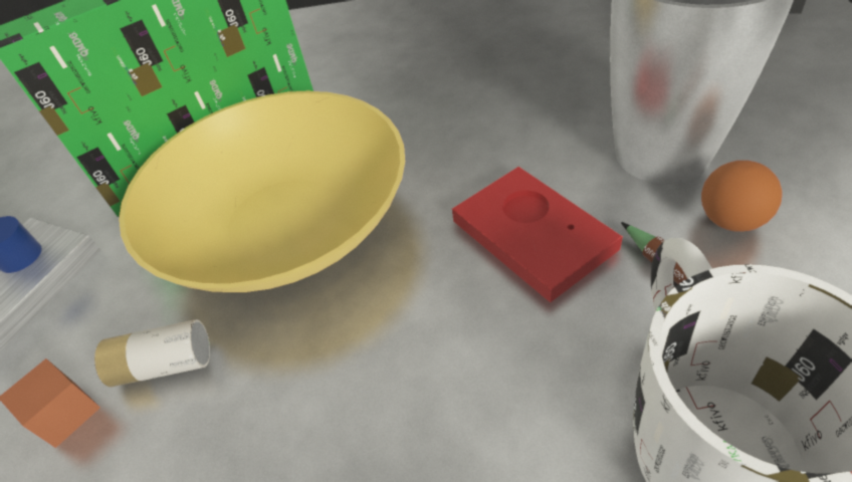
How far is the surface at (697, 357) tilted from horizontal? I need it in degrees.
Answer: About 83°
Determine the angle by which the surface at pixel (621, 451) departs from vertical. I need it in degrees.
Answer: About 90°
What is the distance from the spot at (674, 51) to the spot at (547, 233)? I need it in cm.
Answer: About 11.4cm
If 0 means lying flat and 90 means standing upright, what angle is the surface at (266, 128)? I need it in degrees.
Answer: About 50°
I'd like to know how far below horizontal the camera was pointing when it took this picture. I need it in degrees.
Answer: About 47°
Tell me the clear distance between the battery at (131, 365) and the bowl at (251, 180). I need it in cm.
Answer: About 1.6cm
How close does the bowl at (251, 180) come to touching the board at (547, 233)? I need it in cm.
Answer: About 3.7cm
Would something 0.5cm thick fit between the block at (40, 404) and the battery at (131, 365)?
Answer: Yes
